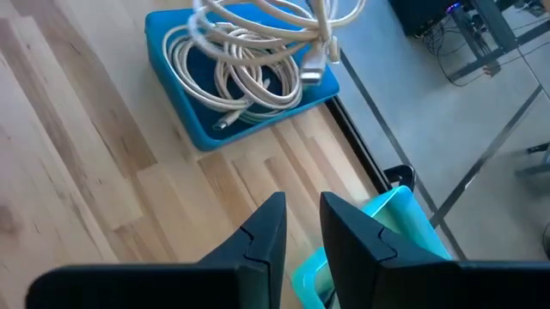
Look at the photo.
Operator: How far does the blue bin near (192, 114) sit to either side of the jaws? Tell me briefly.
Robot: Looks like 4.6 inches left.
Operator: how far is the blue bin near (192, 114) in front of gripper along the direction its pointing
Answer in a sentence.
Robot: I'd say 9.2 inches.
